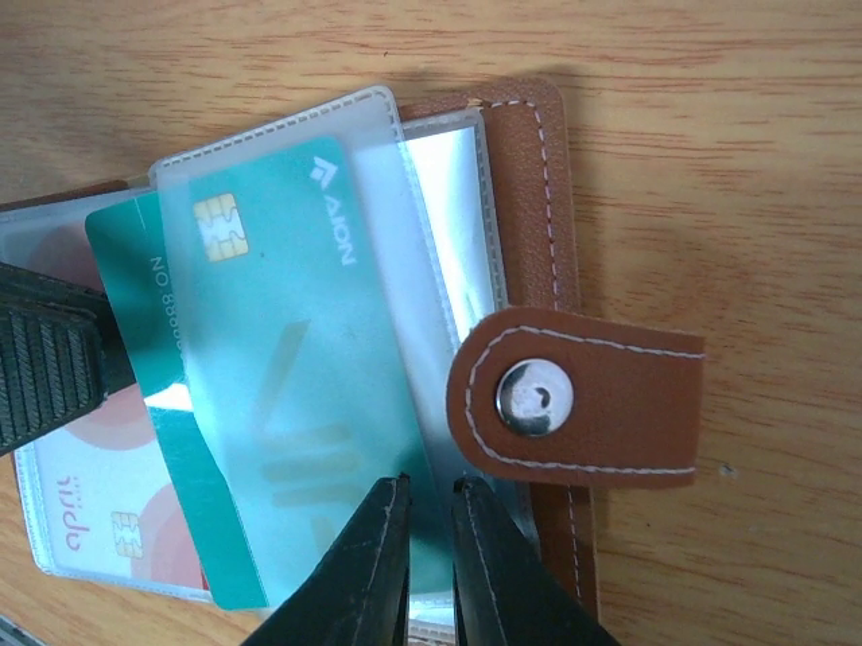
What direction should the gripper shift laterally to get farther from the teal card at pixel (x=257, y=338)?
Right
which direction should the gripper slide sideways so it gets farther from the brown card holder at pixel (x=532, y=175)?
Left
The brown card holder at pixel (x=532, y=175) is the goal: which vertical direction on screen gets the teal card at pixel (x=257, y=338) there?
Up
